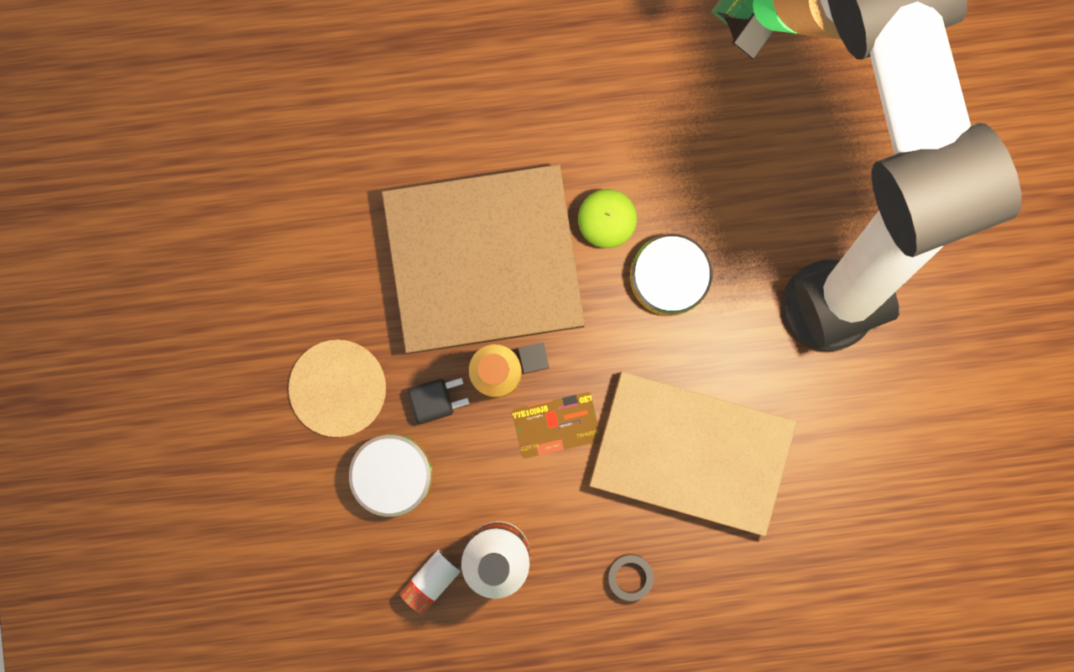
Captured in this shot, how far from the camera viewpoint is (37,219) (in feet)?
5.046

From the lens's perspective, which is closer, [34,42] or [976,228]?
[976,228]

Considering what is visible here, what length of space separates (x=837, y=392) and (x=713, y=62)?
1.242 ft

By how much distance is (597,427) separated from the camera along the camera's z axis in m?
1.525

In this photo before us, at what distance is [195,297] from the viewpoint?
1.534 m

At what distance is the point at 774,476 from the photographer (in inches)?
58.69

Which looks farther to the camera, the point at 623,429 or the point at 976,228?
the point at 623,429

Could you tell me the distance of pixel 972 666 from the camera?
4.964 feet

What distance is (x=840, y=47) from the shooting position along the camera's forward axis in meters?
1.548

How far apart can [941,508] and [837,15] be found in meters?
0.644

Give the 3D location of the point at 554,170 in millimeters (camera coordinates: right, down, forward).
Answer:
(18, -173, 1506)

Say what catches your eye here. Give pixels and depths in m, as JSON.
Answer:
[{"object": "charger", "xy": [434, 400], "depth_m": 1.505}, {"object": "card", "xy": [556, 425], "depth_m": 1.526}]

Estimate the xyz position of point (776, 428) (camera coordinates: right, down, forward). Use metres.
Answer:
(0.250, 0.097, 1.493)

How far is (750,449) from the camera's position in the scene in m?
1.492

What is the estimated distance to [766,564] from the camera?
1.519 metres

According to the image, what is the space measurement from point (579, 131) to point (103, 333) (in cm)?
55.3

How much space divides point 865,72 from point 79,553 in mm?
985
